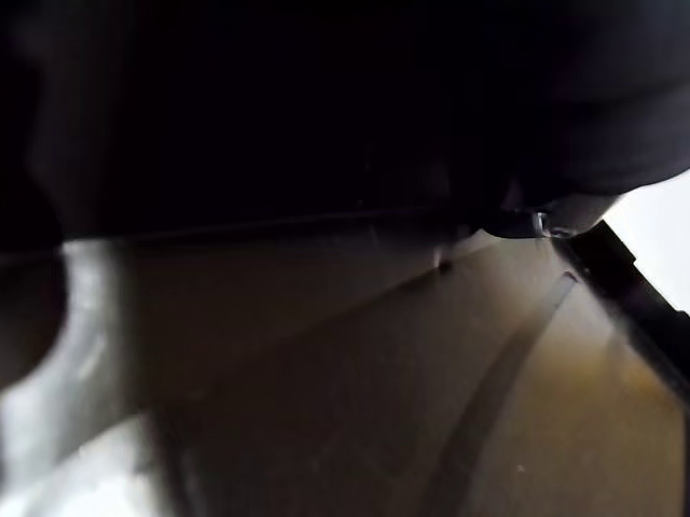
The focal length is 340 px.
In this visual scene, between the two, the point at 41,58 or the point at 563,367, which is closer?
the point at 41,58

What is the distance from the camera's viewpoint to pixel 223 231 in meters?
0.09

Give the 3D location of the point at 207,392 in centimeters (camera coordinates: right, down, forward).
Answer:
(-3.2, 2.5, 7.4)

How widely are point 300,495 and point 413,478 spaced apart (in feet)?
0.11

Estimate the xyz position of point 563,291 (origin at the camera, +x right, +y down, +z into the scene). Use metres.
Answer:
(0.125, 0.008, 0.201)

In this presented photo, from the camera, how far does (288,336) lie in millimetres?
91

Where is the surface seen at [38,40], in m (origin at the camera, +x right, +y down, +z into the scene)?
(-0.053, -0.040, 0.056)

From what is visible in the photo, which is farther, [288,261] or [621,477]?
[621,477]

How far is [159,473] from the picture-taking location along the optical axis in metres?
0.06

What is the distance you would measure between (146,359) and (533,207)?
0.14 metres

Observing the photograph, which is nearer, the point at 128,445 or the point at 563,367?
the point at 128,445

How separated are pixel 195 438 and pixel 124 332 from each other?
0.087ft

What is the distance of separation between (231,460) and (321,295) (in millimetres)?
48

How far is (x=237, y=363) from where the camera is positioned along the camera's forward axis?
0.263 ft

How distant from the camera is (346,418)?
9.1 centimetres

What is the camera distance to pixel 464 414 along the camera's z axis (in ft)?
0.38

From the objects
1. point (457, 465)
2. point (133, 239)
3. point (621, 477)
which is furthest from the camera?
point (621, 477)

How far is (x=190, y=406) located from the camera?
7.2cm

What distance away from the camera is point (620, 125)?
0.10 m

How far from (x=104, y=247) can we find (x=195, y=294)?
2.1 cm

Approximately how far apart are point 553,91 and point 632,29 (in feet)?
0.07

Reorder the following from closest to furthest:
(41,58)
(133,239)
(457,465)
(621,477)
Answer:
(41,58) → (133,239) → (457,465) → (621,477)

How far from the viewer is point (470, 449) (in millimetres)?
109
